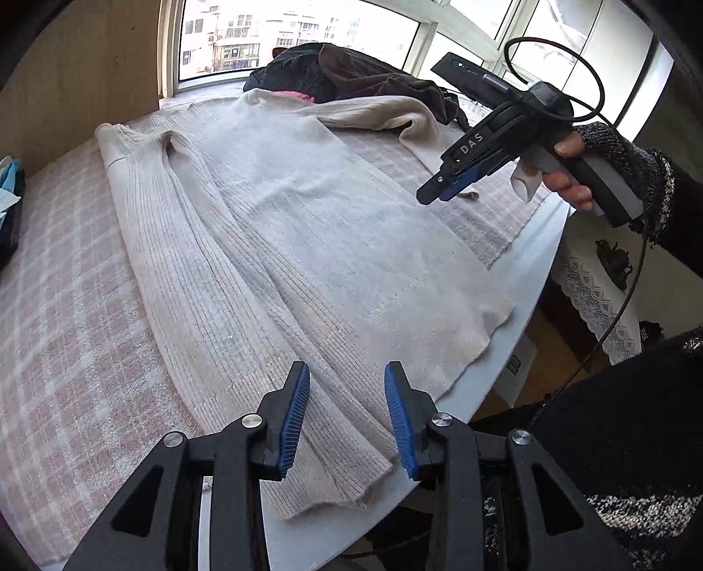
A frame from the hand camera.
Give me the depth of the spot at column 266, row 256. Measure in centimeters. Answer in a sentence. I'd say 19.2 cm.
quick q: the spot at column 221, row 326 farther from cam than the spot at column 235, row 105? No
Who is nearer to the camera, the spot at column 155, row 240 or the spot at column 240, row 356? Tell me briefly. the spot at column 240, row 356
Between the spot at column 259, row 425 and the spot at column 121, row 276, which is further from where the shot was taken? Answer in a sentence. My answer is the spot at column 121, row 276.
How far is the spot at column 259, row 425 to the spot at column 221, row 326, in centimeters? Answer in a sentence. That's roughly 7.9 cm.
